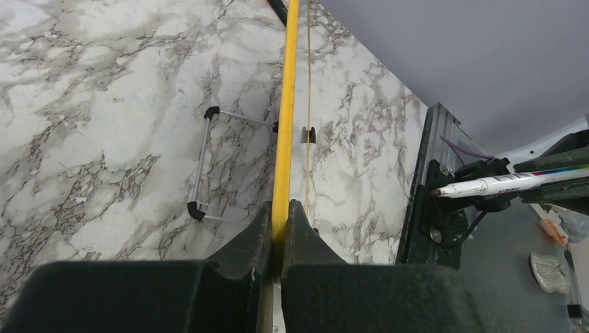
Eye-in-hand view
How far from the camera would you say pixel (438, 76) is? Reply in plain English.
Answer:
Pixel (438, 76) sits about 743 mm away.
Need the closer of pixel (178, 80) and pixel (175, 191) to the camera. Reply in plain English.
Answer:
It's pixel (175, 191).
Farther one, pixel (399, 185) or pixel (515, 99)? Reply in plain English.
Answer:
That's pixel (515, 99).
